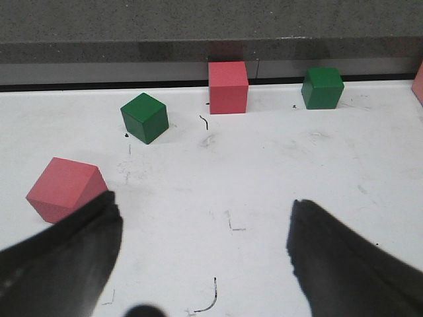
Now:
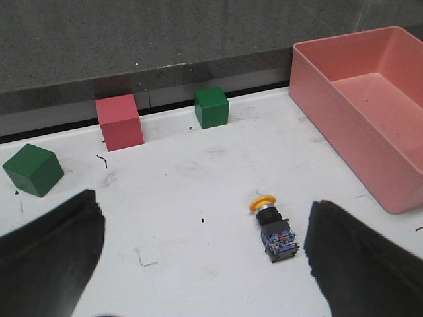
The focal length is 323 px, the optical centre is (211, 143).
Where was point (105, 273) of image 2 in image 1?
[195, 227]
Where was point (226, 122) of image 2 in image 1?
[334, 107]
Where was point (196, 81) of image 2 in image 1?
[311, 58]
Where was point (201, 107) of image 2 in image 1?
[312, 86]
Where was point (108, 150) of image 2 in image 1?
[211, 113]
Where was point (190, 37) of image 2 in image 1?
[314, 11]
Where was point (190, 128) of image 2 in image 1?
[294, 106]
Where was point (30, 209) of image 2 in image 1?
[136, 152]
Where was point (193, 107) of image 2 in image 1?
[300, 85]
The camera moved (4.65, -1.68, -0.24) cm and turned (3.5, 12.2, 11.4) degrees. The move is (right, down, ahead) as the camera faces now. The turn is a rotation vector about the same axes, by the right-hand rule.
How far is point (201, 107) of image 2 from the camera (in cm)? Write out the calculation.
In image 1: (312, 86)
Lens distortion: small
Without the rotation = (312, 86) rotated by (-3.5, -12.2, -11.4) degrees = (229, 97)
Shift in x = 229 − 201 = 28 px
Pixels from centre = 229 − 211 = 18 px
Depth = (focal length × move right − pixels from centre × move ahead) / shift = (323 × 4.65 − 18 × (-0.24)) / 28 = (1501.95 − (-4.32)) / 28 = 1506.27 / 28 = 53.8 cm
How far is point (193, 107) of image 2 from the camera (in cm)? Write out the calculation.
In image 1: (300, 85)
Lens distortion: small
Without the rotation = (300, 85) rotated by (-3.5, -12.2, -11.4) degrees = (218, 98)
Shift in x = 218 − 193 = 25 px
Pixels from centre = 218 − 211 = 7 px
Depth = (focal length × move right − pixels from centre × move ahead) / shift = (323 × 4.65 − 7 × (-0.24)) / 25 = (1501.95 − (-1.68)) / 25 = 1503.63 / 25 = 60.1 cm
